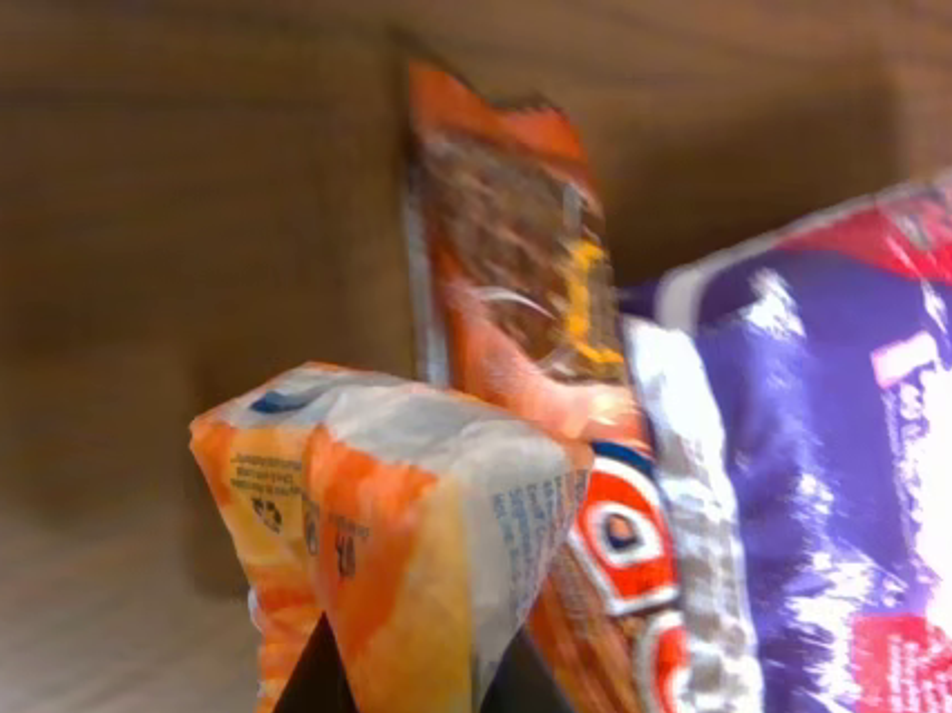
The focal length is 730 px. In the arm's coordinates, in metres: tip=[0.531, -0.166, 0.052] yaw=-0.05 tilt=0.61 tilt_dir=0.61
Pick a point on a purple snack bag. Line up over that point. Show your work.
Purple snack bag: at (852, 365)
Going straight down, the gripper lands at: (265, 558)
Gap right in the picture ≈ 0.096 m
Gap up in the picture ≈ 0.039 m
Picture right, in the arm's axes = (cos(yaw), sin(yaw)) = (cos(-0.05), sin(-0.05)) = (0.999, -0.050)
Picture up, in the arm's axes = (-sin(yaw), cos(yaw)) = (0.050, 0.999)
Move = gap right × picture right + gap up × picture up = 0.096 × (0.999, -0.050) + 0.039 × (0.050, 0.999) = (0.098, 0.034) m
New position = tip + move = (0.531, -0.166) + (0.098, 0.034) = (0.629, -0.132) m
Distance to move = √(0.098² + 0.034²) = 0.104 m
Lined up already (within 0.02 m)? 0.104 ≥ 0.02, so no
